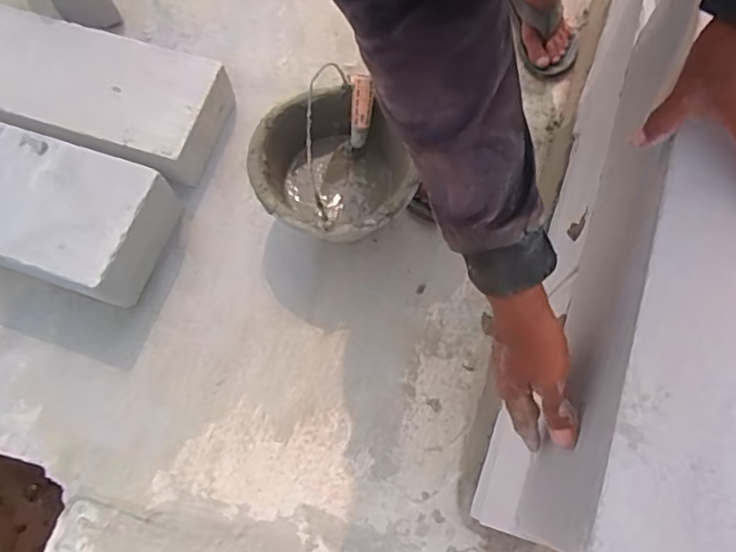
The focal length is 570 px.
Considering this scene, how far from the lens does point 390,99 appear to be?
1.172ft

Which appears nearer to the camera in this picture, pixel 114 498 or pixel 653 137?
pixel 653 137

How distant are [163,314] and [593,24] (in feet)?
3.09

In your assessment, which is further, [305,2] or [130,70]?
[305,2]

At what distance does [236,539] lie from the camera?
812 mm

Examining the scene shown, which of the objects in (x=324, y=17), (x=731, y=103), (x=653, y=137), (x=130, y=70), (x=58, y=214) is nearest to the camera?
(x=731, y=103)

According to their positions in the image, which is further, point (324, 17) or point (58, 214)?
point (324, 17)

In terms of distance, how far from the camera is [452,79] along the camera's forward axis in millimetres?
337

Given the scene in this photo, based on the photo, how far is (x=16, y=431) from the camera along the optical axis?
845 millimetres

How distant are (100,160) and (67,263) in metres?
0.18

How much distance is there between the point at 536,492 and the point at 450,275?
1.509ft

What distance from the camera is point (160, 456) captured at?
844 mm

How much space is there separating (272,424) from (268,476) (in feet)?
0.24

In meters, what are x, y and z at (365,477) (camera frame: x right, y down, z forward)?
(-0.003, 0.293, 0.826)

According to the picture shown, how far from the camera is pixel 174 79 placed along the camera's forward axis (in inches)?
37.84

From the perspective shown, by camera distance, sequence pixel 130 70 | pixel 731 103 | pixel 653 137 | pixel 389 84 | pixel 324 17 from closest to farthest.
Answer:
pixel 389 84 → pixel 731 103 → pixel 653 137 → pixel 130 70 → pixel 324 17

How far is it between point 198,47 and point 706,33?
93.5cm

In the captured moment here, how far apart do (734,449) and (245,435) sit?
654 millimetres

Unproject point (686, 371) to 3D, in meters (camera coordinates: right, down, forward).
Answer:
(0.218, 0.065, 0.388)

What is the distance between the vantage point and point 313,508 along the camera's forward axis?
82.0cm

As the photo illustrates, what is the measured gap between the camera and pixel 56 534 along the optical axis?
825 mm

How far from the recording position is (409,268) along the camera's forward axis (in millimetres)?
936

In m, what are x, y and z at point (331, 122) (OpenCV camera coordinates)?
(-0.058, -0.245, 0.906)
